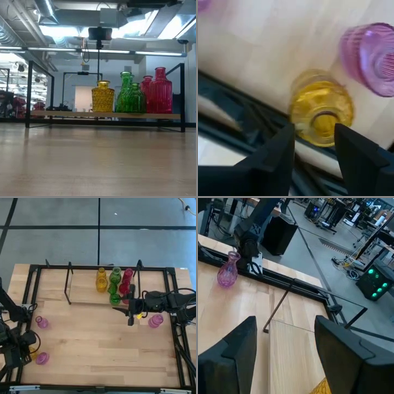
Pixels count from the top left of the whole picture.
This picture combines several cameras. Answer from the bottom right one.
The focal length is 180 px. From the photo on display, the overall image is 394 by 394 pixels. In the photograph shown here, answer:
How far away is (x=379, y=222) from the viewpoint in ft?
14.205

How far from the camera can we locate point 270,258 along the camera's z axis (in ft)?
9.452

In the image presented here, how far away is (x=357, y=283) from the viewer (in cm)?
390.0

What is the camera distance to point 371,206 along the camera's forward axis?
16.194 feet

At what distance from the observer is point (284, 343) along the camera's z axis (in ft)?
1.375

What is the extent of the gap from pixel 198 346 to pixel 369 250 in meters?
4.797

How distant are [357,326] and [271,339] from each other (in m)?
2.423

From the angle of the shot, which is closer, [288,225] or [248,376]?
[248,376]

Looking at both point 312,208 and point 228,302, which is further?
point 312,208

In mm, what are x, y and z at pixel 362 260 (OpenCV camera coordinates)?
(1550, -840, 4517)

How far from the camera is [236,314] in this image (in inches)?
18.48

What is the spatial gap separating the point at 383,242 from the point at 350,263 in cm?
75.5

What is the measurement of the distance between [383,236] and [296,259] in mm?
1837

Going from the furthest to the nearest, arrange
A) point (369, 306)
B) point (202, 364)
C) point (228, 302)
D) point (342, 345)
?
1. point (369, 306)
2. point (228, 302)
3. point (342, 345)
4. point (202, 364)

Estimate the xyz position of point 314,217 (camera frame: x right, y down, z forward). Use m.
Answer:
(0.574, -2.487, 5.769)

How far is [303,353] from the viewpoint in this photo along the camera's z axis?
425mm

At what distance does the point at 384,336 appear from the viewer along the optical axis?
109.52 inches
